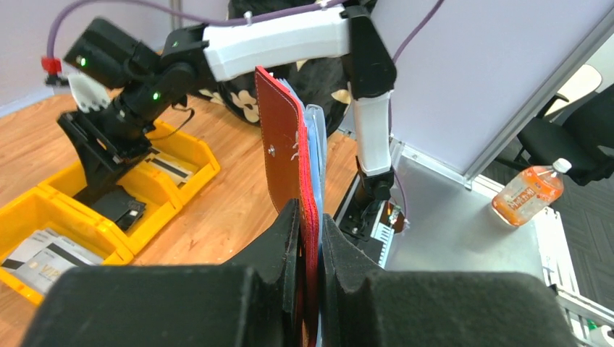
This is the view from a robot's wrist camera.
(1) Kindly provide the distance between the orange bottle near (x=533, y=189) and the red cover near (x=282, y=123). Answer in millimeters.
Solution: 805 millimeters
(2) Confirm or deny: the orange bottle is wider than 43 millimeters. Yes or no?
Solution: yes
